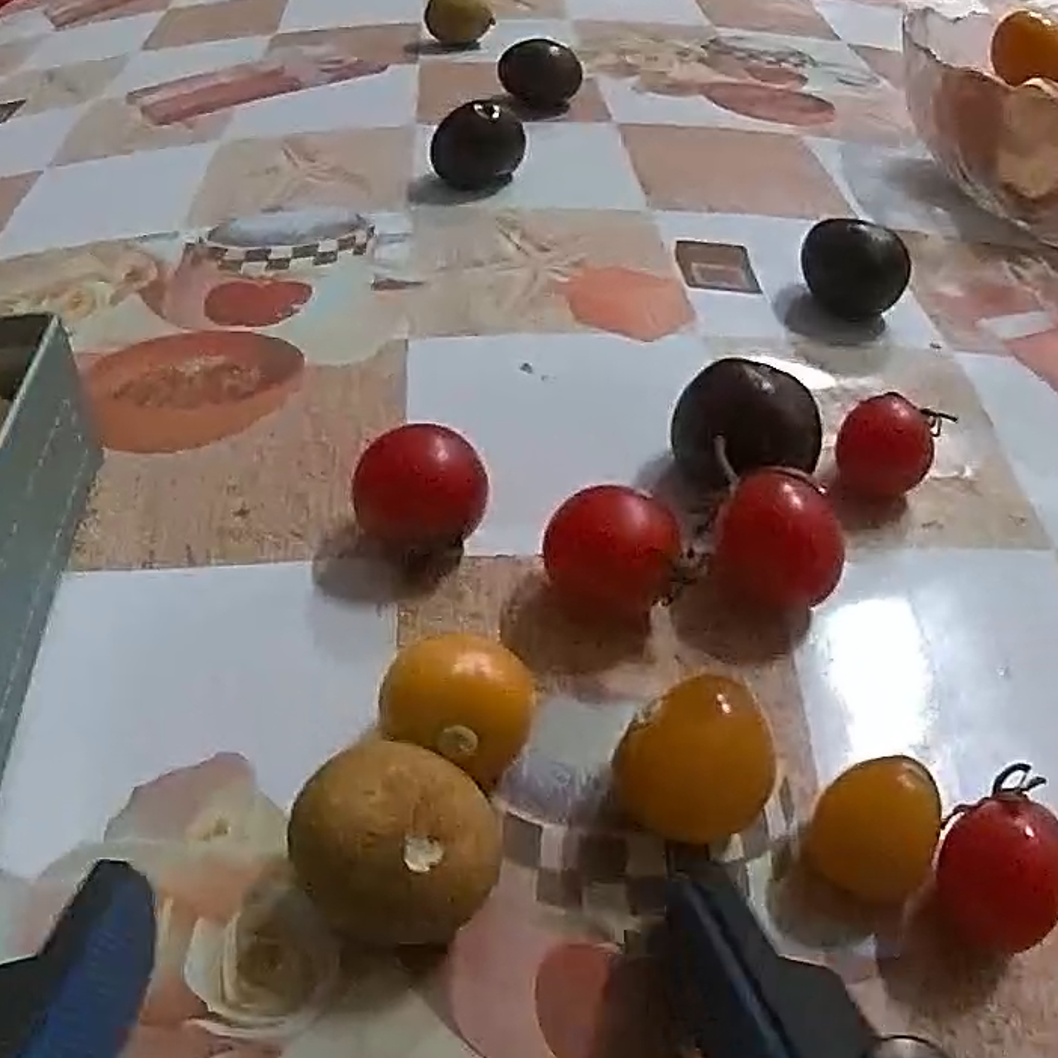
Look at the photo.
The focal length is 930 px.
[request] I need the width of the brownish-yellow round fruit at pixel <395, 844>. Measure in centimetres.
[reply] roughly 2.6cm
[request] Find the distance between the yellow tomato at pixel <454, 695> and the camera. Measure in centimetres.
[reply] roughly 12.3cm
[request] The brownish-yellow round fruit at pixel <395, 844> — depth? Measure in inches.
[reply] roughly 4.2in
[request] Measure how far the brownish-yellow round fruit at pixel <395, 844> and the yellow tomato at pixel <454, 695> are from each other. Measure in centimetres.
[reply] roughly 2.4cm
